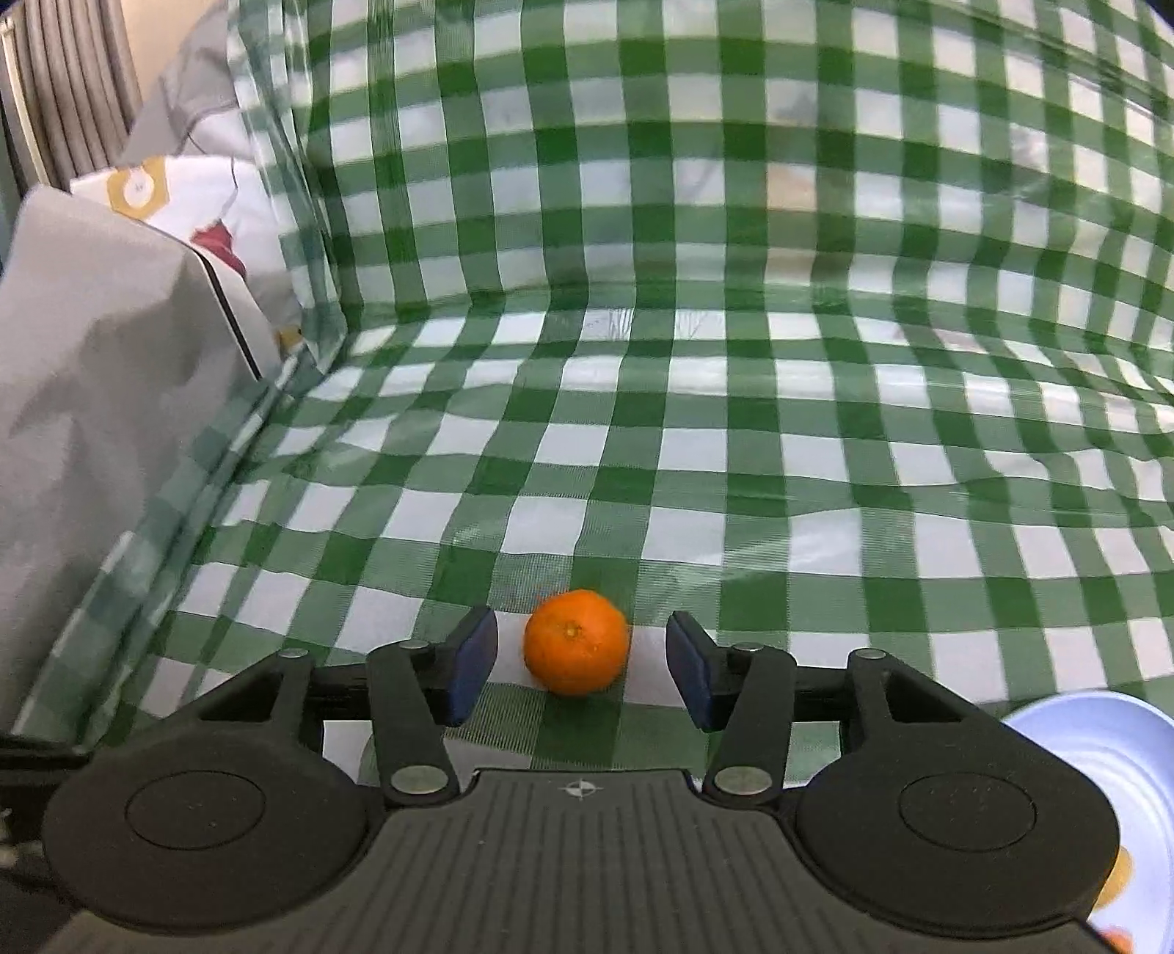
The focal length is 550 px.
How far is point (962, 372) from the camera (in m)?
0.277
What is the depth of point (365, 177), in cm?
33.4
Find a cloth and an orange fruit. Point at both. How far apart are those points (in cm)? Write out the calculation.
Cloth: at (772, 319), depth: about 33.9 cm
Orange fruit: at (577, 637), depth: about 18.6 cm
Offset across the image: about 20.9 cm
Depth offset = 33.9 - 18.6 = 15.3 cm
Distance = sqrt(offset across the image^2 + depth offset^2) = sqrt(20.9^2 + 15.3^2) = 25.9 cm
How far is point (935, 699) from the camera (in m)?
0.069
